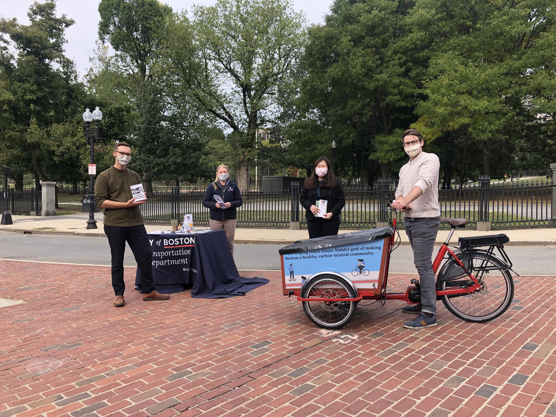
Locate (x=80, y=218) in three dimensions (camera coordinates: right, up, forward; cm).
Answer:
(-1086, -54, 2253)

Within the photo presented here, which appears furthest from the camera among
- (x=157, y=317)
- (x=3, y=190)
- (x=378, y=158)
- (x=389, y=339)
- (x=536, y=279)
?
(x=378, y=158)

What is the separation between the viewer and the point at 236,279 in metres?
6.89

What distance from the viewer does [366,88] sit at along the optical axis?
29.7 meters

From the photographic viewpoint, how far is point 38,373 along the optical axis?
364 cm

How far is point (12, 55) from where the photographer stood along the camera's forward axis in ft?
93.3

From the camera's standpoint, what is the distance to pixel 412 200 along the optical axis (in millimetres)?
4316

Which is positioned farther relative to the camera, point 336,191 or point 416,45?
point 416,45

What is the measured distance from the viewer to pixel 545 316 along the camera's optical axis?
4902 millimetres

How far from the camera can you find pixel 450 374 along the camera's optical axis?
3463 millimetres

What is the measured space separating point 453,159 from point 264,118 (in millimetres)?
17799

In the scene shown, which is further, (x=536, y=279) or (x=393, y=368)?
(x=536, y=279)

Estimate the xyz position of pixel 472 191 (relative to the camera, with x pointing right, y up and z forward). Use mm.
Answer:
(6844, 615, 14430)

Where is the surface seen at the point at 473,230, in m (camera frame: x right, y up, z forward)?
(6.82, -0.76, 14.32)

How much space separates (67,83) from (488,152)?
103ft

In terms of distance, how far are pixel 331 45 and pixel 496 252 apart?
24389 millimetres

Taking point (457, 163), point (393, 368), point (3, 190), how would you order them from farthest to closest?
1. point (457, 163)
2. point (3, 190)
3. point (393, 368)

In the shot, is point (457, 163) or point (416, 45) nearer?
point (416, 45)

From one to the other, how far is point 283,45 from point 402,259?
26.7 m

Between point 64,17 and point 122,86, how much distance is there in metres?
13.7

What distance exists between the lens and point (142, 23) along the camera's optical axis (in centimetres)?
4328

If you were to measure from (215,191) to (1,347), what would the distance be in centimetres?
384

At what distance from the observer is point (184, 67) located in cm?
3359
